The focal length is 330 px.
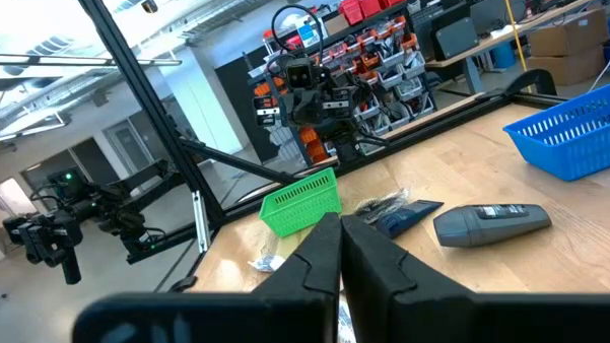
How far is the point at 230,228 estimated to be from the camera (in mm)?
769

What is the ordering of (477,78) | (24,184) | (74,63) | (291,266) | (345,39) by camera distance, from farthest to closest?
(24,184) > (74,63) > (477,78) > (345,39) > (291,266)

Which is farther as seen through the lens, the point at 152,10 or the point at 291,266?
the point at 152,10

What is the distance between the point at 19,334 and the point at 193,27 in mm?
3898

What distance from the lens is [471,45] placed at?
2085 millimetres

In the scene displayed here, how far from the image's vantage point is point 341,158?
2.505ft

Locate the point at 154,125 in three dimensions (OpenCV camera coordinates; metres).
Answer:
(-0.339, -0.104, 0.739)

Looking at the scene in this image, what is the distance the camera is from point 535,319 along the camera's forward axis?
1.37 inches

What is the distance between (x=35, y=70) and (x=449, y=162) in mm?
4830

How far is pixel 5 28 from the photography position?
3.178 metres

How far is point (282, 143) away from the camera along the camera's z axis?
2946 millimetres

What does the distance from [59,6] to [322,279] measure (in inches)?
175.80

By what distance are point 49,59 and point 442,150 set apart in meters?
4.390

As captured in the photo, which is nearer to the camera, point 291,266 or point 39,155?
point 291,266

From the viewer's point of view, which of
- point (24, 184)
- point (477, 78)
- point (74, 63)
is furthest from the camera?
point (24, 184)

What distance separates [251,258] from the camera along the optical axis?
22.84 inches

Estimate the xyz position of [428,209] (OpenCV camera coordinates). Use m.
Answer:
(0.172, 0.053, 0.455)

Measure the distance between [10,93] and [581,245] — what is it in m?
5.513

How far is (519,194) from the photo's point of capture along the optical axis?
40.5 cm

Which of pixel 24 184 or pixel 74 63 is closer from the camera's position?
pixel 74 63

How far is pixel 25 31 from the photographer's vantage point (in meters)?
3.325

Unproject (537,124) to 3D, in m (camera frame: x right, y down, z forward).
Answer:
(0.328, -0.067, 0.458)

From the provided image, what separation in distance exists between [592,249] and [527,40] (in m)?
3.994
